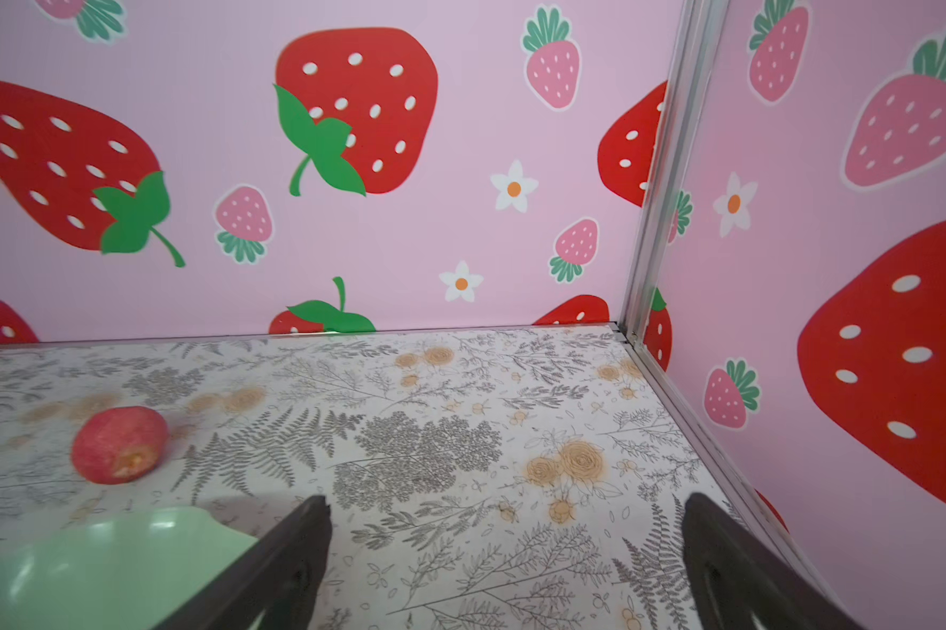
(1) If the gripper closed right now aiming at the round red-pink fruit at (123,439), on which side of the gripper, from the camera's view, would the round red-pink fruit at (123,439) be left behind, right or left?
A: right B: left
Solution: B
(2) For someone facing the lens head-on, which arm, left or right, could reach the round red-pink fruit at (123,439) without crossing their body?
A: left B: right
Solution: B
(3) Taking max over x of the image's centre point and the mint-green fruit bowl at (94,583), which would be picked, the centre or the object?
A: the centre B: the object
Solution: A
